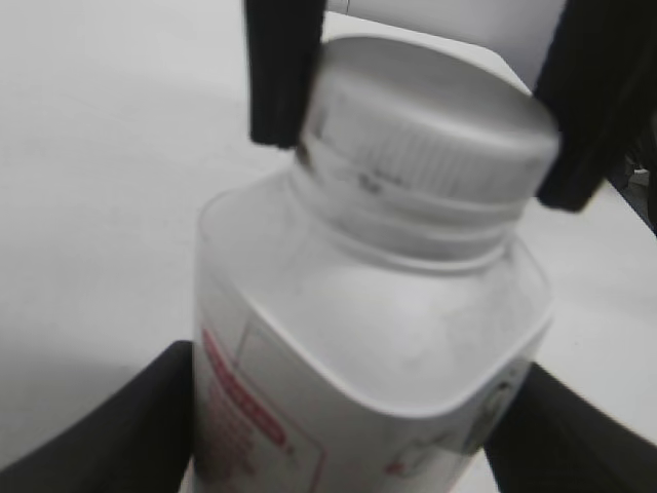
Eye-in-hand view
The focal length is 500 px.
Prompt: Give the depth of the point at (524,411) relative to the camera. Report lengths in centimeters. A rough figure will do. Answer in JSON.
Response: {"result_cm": 10}

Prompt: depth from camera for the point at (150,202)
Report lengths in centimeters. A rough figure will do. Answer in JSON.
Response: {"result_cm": 24}

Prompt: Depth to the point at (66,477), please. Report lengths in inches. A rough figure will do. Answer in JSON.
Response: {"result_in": 3}

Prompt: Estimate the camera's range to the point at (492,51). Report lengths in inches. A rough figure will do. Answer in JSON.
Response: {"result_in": 25}

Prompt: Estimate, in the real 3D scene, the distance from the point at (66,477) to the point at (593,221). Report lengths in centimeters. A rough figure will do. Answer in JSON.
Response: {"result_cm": 33}

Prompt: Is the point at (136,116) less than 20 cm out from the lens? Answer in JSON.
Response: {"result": false}

